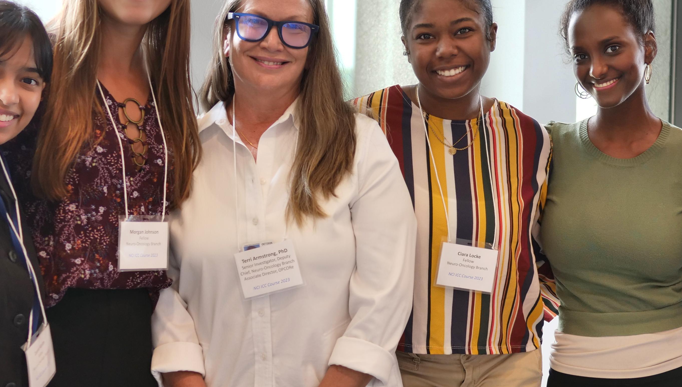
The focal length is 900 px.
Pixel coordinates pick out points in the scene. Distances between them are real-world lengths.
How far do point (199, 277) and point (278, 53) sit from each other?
1.52 ft

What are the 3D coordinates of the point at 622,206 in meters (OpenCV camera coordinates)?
(0.63, 0.03, 1.99)

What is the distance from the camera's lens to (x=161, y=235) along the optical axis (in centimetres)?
170

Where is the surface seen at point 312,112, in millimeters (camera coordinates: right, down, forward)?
(-55, -163, 1805)

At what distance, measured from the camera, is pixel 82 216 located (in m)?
1.69

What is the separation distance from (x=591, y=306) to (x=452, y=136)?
497 millimetres

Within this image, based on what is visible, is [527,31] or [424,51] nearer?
[424,51]

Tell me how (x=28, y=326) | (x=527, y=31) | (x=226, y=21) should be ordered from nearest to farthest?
(x=28, y=326) → (x=226, y=21) → (x=527, y=31)

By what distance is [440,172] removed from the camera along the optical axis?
1.98m

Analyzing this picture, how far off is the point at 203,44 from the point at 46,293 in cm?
104

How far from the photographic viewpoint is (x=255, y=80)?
1774 mm

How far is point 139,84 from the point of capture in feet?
6.10

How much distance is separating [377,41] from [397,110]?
4.83ft

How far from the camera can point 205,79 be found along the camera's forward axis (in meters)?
1.98

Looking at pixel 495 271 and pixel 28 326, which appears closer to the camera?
pixel 28 326

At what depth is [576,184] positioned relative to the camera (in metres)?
2.06

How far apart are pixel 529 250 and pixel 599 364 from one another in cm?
29

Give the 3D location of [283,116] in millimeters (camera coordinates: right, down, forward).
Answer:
(-114, -154, 1807)

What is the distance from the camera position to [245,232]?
172 cm

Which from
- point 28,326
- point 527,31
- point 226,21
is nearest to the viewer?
point 28,326

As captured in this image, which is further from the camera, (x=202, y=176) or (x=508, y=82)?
(x=508, y=82)

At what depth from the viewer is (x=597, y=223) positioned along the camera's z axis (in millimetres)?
1994

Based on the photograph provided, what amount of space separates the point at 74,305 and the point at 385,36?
83.9 inches
